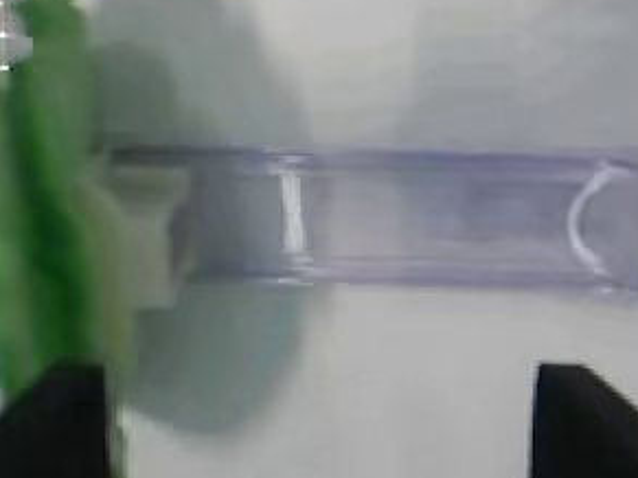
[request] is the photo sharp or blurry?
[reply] it's pretty blurry, with soft edges all over.
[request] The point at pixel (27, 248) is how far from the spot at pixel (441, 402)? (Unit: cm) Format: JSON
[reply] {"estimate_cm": 13.1}
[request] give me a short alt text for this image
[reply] blurry close-up from a gripper camera
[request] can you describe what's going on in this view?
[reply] a see-through, purplish strip or tube runs across a pale surface, with something green and a whitish piece at the left. soft grey shadows fall on the surface, and dark gripper tips show in the two bottom corners. the whole picture is quite blurry.
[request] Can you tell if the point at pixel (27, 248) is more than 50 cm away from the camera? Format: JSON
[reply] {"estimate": false}
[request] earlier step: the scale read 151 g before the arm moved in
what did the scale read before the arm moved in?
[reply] 151 g
